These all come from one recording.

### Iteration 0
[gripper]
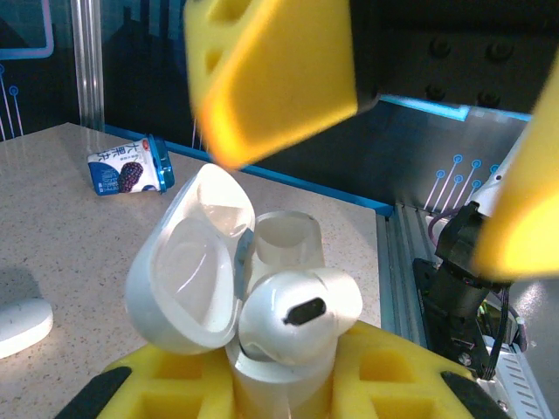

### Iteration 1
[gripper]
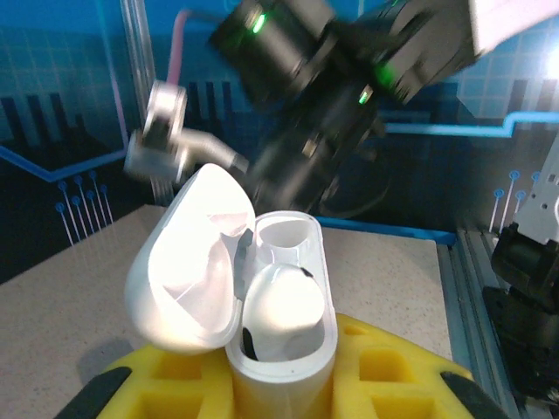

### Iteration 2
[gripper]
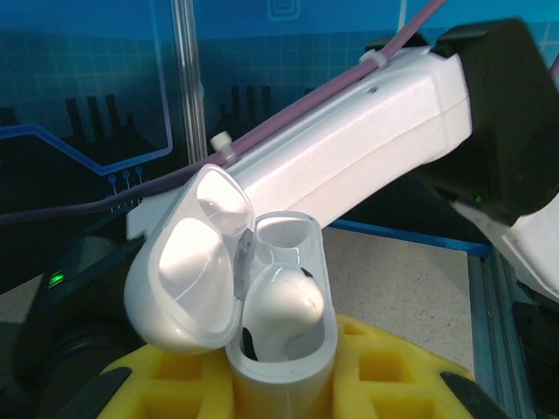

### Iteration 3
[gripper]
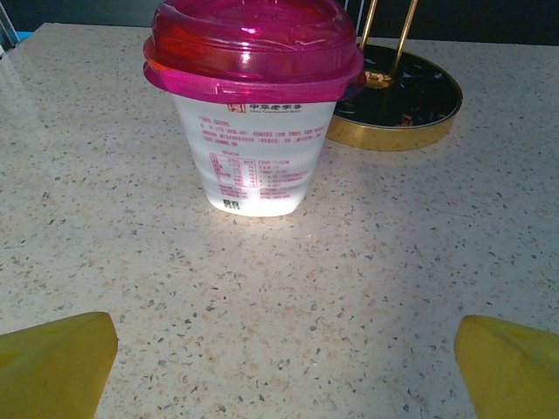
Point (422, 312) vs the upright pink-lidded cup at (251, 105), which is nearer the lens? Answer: The upright pink-lidded cup at (251, 105)
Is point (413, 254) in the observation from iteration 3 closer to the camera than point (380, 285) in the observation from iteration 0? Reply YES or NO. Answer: YES
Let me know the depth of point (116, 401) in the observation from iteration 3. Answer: 14.4 cm
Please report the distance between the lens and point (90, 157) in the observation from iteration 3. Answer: 24.7 cm
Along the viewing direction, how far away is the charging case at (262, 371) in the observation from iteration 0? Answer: 5.7 cm
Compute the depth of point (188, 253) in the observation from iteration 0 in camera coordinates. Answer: 6.6 cm
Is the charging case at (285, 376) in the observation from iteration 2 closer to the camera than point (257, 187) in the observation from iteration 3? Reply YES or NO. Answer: YES
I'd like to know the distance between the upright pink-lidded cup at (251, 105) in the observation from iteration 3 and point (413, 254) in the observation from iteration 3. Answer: 13.1 cm
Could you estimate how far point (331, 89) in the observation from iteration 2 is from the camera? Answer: 18.0 cm
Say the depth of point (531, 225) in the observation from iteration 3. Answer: 22.3 cm
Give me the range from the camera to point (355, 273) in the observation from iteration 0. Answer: 48.9 cm
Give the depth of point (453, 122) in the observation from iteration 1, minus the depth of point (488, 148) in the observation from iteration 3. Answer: 36.5 cm
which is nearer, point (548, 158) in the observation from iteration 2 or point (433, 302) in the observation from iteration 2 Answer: Point (548, 158) in the observation from iteration 2
